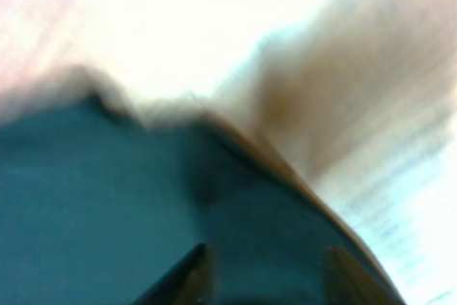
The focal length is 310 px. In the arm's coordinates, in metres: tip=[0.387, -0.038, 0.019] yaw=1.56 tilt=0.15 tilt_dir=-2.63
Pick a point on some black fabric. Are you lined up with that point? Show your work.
Black fabric: pixel (97, 195)
Spot straight below the gripper: (272, 217)
Gap right in the image ≈ -0.070 m
Gap up in the image ≈ 0.006 m
Image right, in the arm's axes = (cos(yaw), sin(yaw)) = (cos(1.56), sin(1.56)) = (0.011, 1.000)
Image up, in the arm's axes = (-sin(yaw), cos(yaw)) = (-1.000, 0.011)
Move = gap right * image right + gap up * image up = -0.070 * (0.011, 1.000) + 0.006 * (-1.000, 0.011) = (-0.007, -0.070) m
Goal = tip + move = (0.387, -0.038) + (-0.007, -0.070) = (0.380, -0.108) m
Length of the move = sqrt((-0.007)^2 + (-0.070)^2) = 0.070 m
Lined up (within 0.02 m)? 0.070 >= 0.02, so no
